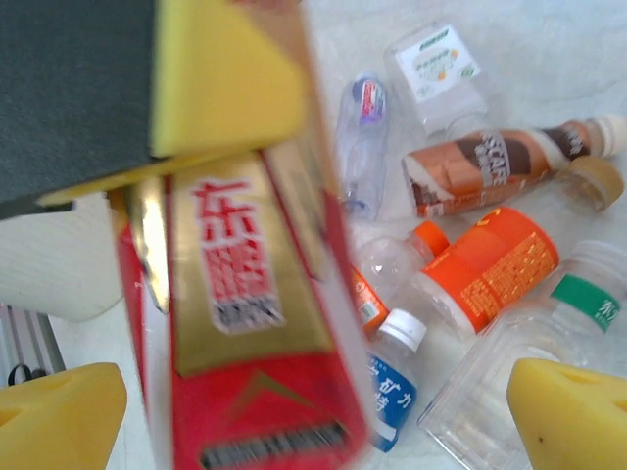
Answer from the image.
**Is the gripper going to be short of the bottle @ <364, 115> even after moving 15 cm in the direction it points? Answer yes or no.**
yes

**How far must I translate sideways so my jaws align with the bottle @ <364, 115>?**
right by 5.3 cm

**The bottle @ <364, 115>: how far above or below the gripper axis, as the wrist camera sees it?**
up by 1.1 cm

